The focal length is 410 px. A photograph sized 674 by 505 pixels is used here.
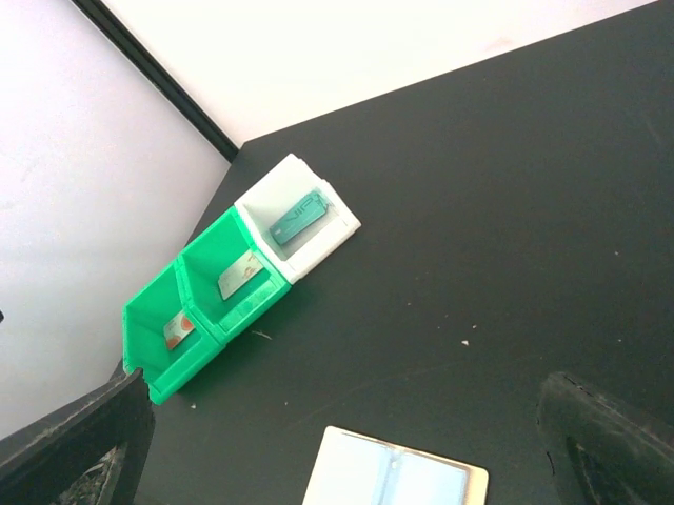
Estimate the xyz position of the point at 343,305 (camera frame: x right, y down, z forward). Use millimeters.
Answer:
(13, 63, 499)

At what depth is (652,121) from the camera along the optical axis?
1.365 ft

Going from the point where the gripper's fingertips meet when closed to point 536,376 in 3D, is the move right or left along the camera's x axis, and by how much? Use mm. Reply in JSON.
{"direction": "right", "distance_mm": 165}

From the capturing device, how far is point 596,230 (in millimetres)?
381

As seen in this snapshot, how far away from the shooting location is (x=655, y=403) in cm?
28.6

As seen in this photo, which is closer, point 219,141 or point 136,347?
point 136,347

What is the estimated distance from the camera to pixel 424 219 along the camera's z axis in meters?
0.510

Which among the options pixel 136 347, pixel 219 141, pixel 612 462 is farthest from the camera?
pixel 219 141

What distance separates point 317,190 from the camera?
2.137ft

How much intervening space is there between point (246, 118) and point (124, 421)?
2.963 ft

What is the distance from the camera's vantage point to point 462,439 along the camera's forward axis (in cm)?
34.1

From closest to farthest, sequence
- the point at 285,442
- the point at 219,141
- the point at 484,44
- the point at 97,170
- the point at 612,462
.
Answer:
the point at 612,462 < the point at 285,442 < the point at 484,44 < the point at 97,170 < the point at 219,141

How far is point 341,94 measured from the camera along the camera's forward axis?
78.2 centimetres

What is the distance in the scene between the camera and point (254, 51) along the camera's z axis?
756 millimetres

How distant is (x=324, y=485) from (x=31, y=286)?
0.584 m

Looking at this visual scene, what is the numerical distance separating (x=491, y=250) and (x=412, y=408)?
0.181m

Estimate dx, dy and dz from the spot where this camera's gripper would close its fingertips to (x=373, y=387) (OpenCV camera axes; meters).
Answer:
(0.038, 0.101, 0.318)

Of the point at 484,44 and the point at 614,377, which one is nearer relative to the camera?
the point at 614,377

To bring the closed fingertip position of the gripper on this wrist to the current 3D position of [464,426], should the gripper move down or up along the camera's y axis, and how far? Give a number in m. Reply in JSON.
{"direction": "down", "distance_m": 0.113}

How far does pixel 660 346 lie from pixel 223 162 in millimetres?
910

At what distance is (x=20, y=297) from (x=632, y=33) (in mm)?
944

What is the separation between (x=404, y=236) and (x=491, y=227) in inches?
4.14

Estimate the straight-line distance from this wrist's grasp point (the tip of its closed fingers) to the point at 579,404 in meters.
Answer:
0.048

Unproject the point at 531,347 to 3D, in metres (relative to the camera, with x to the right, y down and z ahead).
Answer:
(0.171, 0.081, 0.353)

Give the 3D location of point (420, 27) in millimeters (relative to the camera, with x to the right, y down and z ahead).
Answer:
(136, -348, 630)

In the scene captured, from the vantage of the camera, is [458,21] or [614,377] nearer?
[614,377]

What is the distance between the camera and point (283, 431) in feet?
1.447
